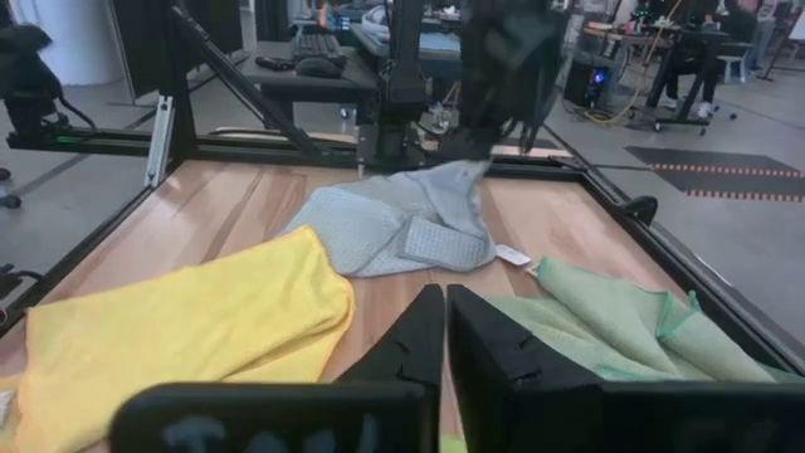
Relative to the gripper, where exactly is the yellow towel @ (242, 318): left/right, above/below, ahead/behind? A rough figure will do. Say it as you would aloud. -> left: seventeen centimetres, down: seventeen centimetres and forward: twenty-five centimetres
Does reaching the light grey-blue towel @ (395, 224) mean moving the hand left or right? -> left
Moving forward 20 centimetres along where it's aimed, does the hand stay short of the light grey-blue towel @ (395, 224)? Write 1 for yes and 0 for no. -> 1
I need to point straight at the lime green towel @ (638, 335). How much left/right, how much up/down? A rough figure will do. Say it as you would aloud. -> right: twenty-two centimetres and down: nineteen centimetres
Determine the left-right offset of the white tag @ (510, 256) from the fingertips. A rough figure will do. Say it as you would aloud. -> right: thirteen centimetres
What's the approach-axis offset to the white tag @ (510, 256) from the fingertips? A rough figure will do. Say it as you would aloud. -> forty centimetres
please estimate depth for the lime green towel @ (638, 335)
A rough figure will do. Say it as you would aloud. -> forty centimetres
